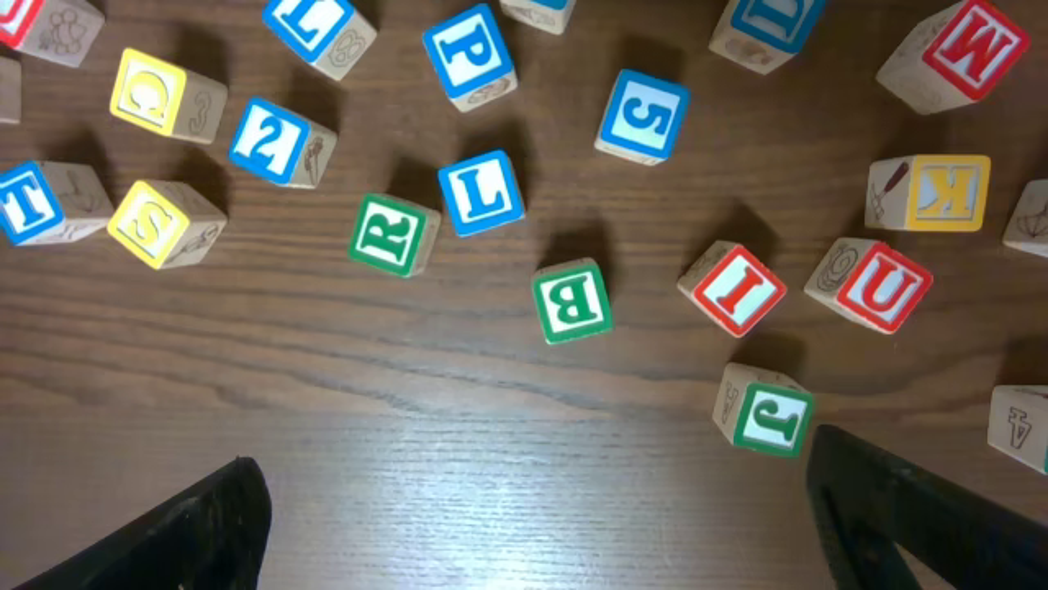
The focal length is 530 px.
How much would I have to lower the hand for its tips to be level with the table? 16.9 cm
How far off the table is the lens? 25.8 cm
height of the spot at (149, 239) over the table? 3.0 cm
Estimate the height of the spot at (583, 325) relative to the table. 3.0 cm
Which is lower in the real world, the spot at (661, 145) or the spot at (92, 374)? the spot at (92, 374)
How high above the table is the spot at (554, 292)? 3.0 cm
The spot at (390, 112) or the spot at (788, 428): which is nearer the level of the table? the spot at (390, 112)
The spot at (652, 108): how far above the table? 3.1 cm
